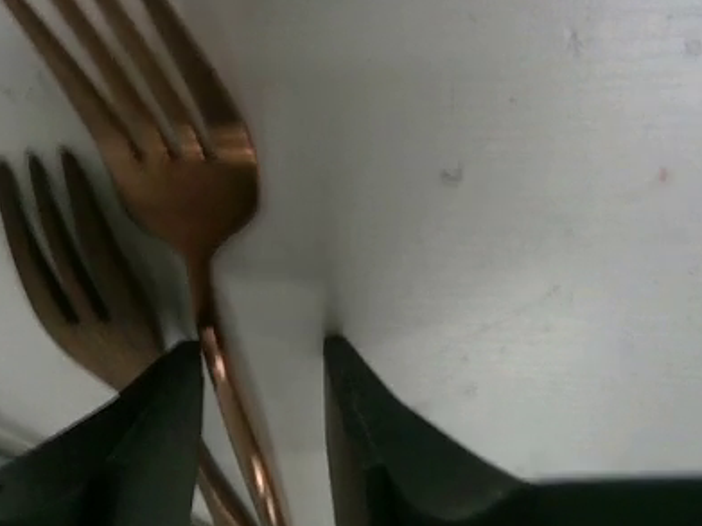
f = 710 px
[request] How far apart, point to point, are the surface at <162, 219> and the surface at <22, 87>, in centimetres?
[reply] Around 3.2 centimetres, point to point.
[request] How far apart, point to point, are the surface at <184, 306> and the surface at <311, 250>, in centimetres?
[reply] Around 3.1 centimetres, point to point.
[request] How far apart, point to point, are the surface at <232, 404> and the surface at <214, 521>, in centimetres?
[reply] Around 5.1 centimetres, point to point.
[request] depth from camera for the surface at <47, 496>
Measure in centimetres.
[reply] About 6.8 centimetres.
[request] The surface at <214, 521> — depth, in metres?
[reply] Approximately 0.192 metres.
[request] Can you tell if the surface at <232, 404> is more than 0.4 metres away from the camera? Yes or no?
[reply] No.
